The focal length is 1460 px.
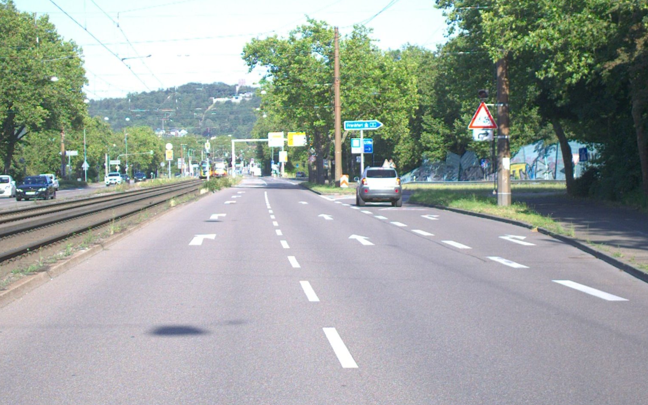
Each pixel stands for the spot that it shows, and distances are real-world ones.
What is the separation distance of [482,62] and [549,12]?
53.7 ft

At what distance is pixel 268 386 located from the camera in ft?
33.4

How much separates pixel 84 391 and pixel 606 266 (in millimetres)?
14315

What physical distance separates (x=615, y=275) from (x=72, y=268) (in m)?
7.88

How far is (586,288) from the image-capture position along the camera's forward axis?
1843 centimetres

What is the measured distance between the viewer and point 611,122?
217 ft

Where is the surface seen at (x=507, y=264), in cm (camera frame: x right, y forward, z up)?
(288, 2308, -97)

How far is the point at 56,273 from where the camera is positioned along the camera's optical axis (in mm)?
19912

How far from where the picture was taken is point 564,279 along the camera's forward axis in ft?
65.9

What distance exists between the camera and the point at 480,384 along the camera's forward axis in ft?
33.8

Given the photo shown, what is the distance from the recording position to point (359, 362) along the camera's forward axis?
1145 centimetres

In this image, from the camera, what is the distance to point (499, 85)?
220ft

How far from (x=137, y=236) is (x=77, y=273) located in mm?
10581

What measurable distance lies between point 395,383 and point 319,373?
68 centimetres

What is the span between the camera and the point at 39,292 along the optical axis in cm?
1757

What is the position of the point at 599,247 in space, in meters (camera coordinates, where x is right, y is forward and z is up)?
(5.25, 28.08, -0.85)

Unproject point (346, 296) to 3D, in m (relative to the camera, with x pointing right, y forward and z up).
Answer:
(0.27, 17.38, -1.11)
